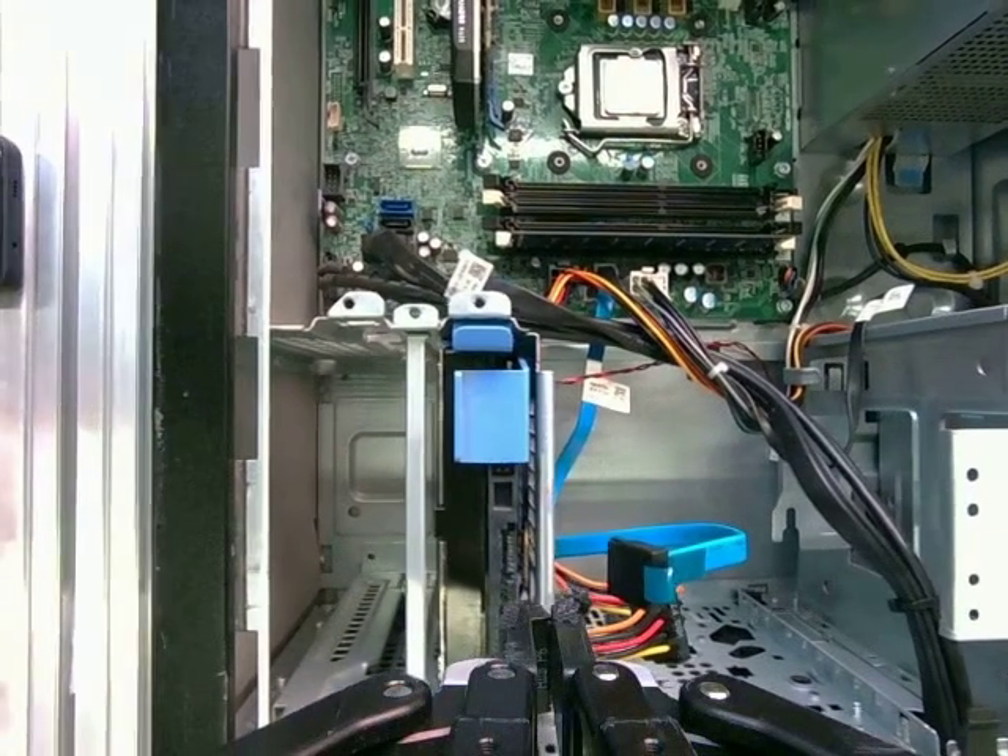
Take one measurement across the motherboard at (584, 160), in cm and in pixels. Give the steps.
True size ≈ 24.2 cm
Endpoints: (325, 160), (793, 160)
Apparent size = 793 − 325 = 468 px
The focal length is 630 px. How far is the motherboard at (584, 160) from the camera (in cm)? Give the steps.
Distance from the camera = focal length × true size / apparent size = 630 × 24.2 / 468 = 32.6 cm
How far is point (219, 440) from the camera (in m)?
0.154
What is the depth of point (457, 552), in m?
0.179
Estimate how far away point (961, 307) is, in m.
0.293
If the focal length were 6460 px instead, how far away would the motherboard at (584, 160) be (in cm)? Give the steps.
Distance from the camera = focal length × true size / apparent size = 6460 × 24.2 / 468 = 334.0 cm
